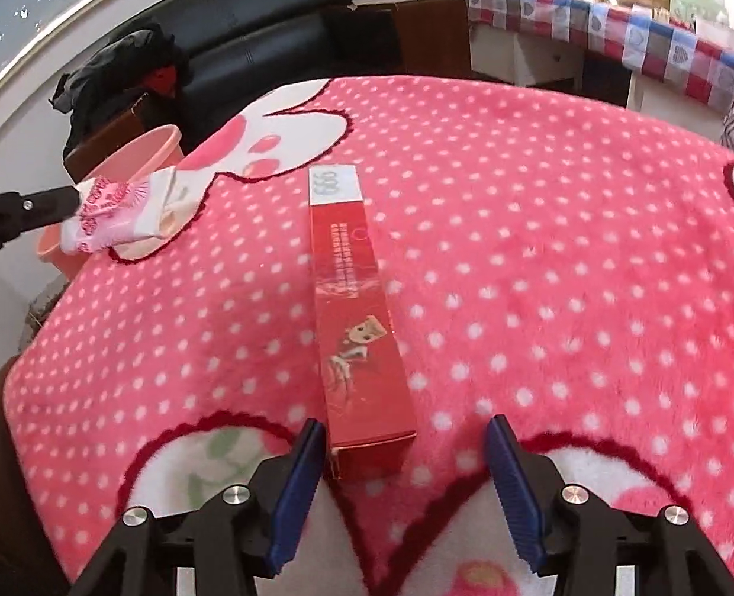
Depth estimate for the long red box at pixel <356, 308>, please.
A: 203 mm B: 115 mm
B
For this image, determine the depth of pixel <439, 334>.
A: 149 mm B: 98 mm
A
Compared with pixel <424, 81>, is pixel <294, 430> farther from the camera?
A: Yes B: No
B
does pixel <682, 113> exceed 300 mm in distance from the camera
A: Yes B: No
A
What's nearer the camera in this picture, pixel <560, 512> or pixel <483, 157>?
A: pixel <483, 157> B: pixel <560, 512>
B
